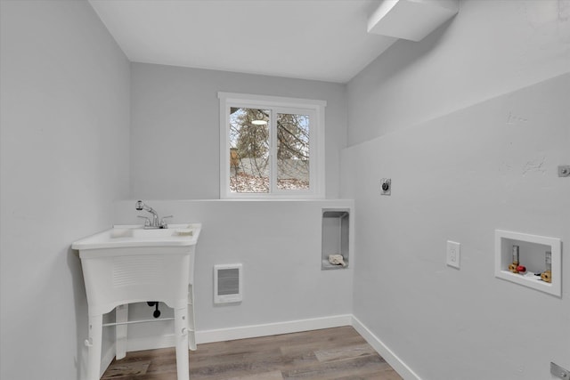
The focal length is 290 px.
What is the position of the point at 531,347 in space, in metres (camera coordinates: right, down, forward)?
(0.99, 0.63, 1.16)

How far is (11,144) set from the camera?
1.09 metres

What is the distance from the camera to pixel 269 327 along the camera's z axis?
8.14 ft

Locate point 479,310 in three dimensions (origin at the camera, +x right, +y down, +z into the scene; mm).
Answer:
(938, 579, 1393)

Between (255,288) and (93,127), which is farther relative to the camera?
(255,288)

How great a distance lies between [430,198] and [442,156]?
256 mm

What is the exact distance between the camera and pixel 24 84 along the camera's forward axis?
1152mm

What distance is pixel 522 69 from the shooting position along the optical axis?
4.02 ft

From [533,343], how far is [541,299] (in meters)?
0.19

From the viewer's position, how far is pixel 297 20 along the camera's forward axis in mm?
1866

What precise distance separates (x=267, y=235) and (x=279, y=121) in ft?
3.76

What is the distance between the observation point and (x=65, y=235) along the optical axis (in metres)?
1.47

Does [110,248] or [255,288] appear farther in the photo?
[255,288]

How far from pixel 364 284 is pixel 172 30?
2437 mm

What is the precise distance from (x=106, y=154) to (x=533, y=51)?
7.84 feet

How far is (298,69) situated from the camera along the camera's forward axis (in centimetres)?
260

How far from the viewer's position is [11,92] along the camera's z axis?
108 centimetres

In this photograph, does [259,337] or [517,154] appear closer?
[517,154]

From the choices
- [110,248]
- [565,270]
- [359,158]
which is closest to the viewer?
[565,270]

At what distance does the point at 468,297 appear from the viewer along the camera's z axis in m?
1.46

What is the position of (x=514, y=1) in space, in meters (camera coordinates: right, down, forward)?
(1.00, -0.82, 1.26)

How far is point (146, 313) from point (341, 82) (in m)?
2.71

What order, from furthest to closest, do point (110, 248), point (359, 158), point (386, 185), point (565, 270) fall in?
point (359, 158), point (386, 185), point (110, 248), point (565, 270)
